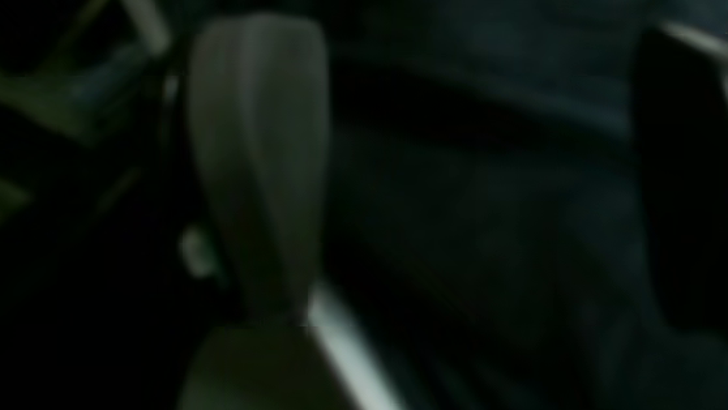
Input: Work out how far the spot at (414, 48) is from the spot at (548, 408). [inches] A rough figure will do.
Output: 4
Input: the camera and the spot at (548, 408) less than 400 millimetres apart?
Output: yes
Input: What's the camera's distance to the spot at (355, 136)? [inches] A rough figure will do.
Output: 7
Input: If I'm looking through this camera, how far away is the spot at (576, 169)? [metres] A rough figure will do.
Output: 0.16
